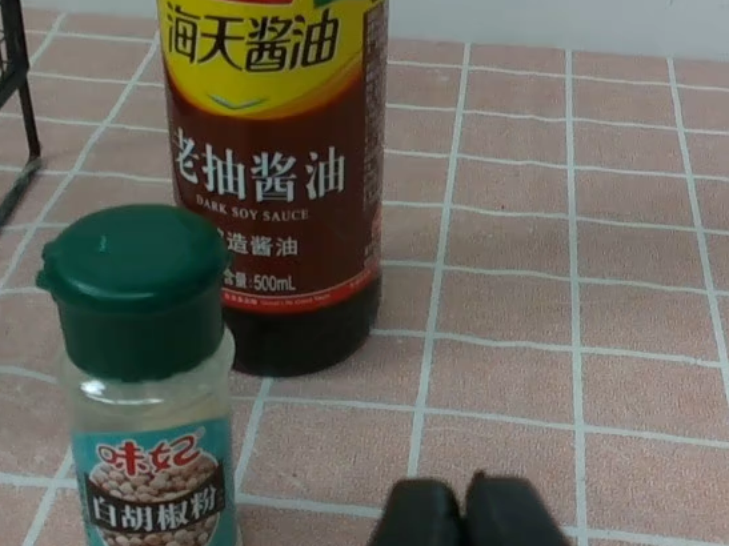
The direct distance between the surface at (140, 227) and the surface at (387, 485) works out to 4.8 inches.
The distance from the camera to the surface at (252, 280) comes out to 14.3 inches.
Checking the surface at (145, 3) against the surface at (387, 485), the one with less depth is the surface at (387, 485).
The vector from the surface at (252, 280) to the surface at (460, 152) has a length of 6.7 inches.
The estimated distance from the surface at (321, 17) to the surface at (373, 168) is 2.3 inches.
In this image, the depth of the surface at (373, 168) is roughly 14.1 inches.
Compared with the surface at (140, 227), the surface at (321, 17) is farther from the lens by 1.8 inches.
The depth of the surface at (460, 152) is 19.9 inches.
